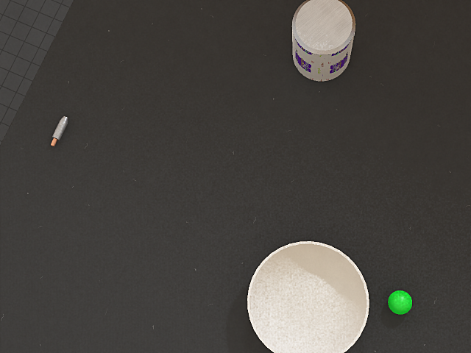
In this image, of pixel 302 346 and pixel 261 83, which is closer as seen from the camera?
pixel 302 346

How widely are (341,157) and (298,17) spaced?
0.620 ft

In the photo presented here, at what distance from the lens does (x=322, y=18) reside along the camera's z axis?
3.062 feet

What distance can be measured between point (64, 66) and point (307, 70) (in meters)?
0.325

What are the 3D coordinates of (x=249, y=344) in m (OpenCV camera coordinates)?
(0.018, 0.206, 0.978)

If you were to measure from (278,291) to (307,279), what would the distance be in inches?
1.55

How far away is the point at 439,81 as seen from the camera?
1.021 m

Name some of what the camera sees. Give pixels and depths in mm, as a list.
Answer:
- plug [59,130]: 1038 mm
- ball [399,302]: 946 mm

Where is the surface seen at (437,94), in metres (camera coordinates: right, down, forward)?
(0.257, -0.104, 1.018)

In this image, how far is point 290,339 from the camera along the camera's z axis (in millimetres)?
963

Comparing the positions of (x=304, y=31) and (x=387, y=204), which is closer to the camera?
(x=304, y=31)

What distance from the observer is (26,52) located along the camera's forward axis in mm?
1829

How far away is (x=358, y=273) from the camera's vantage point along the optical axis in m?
0.945

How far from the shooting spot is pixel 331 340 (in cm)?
95.6

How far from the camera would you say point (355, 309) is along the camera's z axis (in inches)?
37.62

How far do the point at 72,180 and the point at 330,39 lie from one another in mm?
376

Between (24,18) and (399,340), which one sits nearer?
(399,340)

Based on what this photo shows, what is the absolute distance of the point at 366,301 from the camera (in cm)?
93.7
